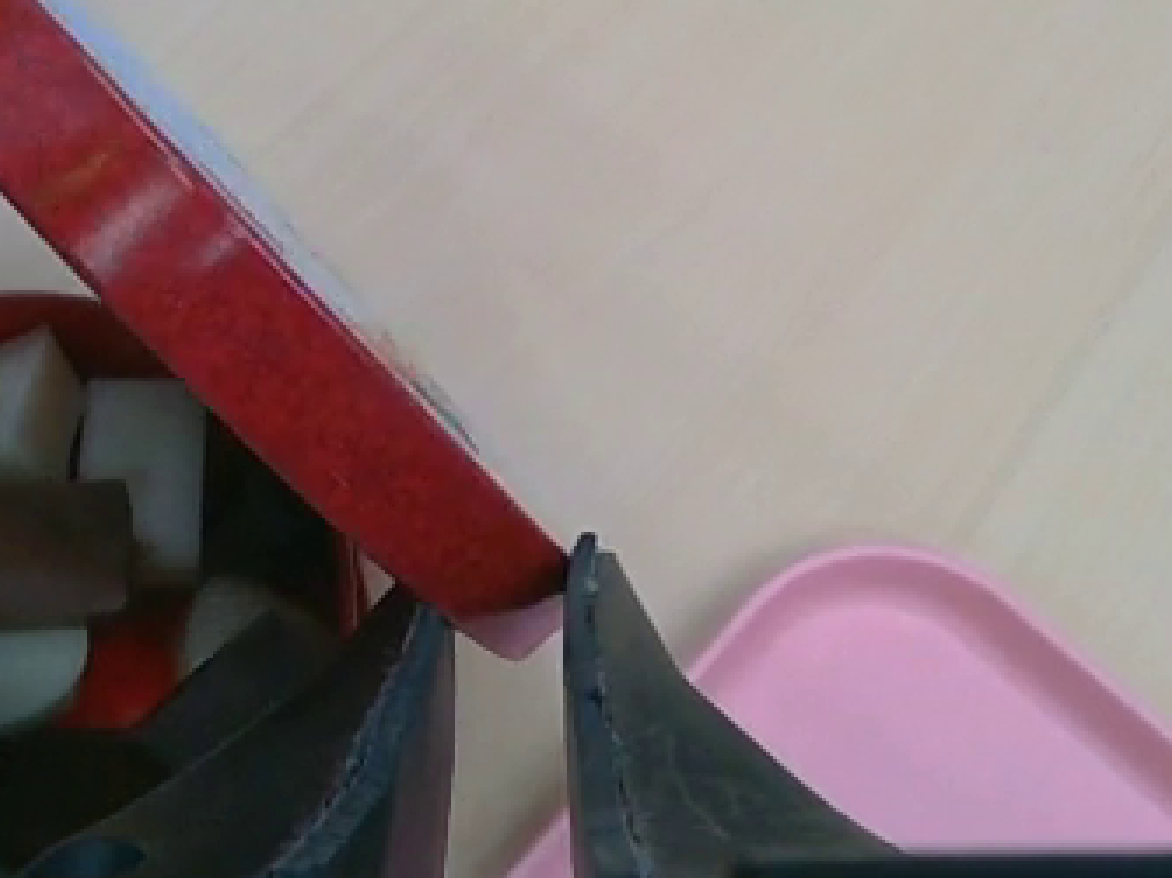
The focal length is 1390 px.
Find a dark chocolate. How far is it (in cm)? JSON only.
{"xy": [33, 554], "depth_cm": 20.7}
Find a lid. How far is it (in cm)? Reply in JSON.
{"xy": [141, 197], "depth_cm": 9.8}
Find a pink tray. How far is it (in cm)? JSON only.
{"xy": [904, 687], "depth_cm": 24.6}
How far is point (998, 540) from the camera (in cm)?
26.2
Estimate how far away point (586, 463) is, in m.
0.260
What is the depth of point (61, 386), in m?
0.224
